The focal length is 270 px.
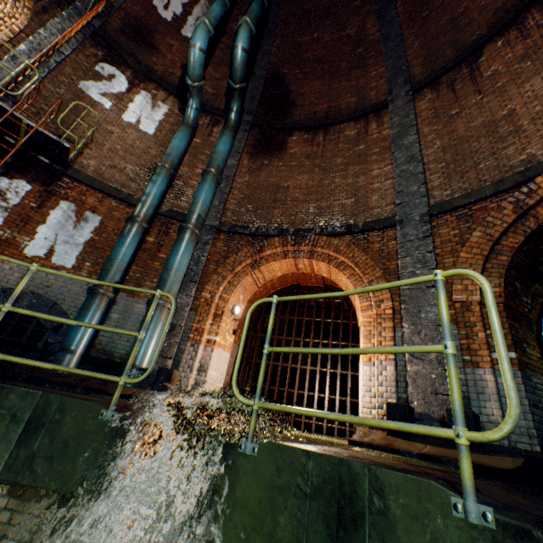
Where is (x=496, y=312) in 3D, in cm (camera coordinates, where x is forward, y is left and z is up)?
(153, -127, -23)

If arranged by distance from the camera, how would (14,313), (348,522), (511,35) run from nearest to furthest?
(348,522), (14,313), (511,35)

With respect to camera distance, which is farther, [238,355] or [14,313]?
[14,313]

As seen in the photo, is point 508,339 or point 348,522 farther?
point 508,339

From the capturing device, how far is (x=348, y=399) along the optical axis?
7.61m

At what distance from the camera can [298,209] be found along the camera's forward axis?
320 inches

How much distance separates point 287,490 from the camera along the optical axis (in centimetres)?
187

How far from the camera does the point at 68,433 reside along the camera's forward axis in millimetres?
2498

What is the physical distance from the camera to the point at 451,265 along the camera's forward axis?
5.30 m

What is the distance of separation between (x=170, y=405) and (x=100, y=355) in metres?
2.44

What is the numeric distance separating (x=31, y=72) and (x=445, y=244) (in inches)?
418

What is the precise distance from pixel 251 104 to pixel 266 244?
653cm

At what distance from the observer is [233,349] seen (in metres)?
8.84

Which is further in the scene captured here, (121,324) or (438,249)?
(121,324)

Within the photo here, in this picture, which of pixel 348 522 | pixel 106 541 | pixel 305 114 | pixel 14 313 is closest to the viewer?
pixel 348 522

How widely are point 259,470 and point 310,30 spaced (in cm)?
1467

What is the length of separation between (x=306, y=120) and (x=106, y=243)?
8153 millimetres

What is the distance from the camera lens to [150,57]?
31.7 ft

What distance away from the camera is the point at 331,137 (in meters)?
9.44

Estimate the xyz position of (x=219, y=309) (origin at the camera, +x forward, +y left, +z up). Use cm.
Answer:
(682, 131, -95)

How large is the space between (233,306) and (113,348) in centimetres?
284

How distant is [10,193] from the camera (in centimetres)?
612

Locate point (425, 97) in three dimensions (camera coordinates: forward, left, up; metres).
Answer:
(8.02, -4.55, 5.12)
